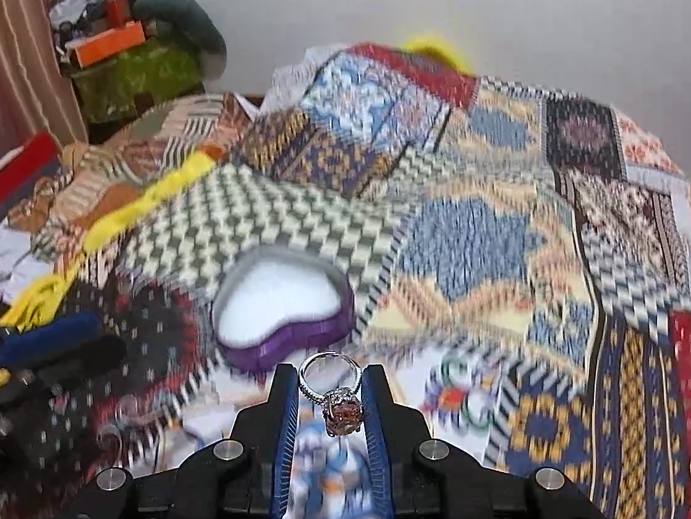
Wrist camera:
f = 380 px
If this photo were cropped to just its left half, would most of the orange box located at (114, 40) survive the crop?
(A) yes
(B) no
A
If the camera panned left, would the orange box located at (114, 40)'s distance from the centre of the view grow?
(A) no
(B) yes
A
